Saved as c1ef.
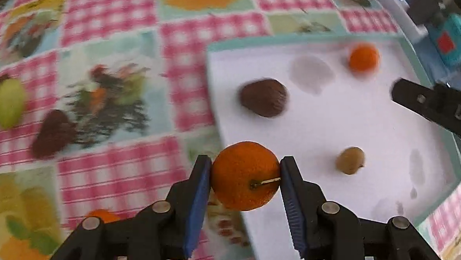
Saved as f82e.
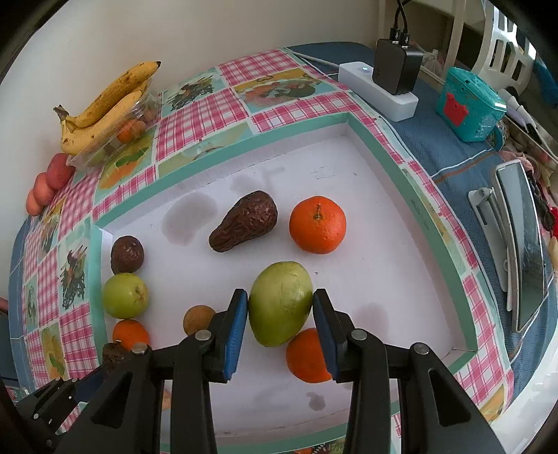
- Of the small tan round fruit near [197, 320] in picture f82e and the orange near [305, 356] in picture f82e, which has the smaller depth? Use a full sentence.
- Between the small tan round fruit near [197, 320] in picture f82e and the orange near [305, 356] in picture f82e, the one more in the foreground is the orange.
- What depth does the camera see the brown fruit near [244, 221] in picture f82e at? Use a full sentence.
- The image puts the brown fruit near [244, 221] in picture f82e at a depth of 14.2 centimeters.
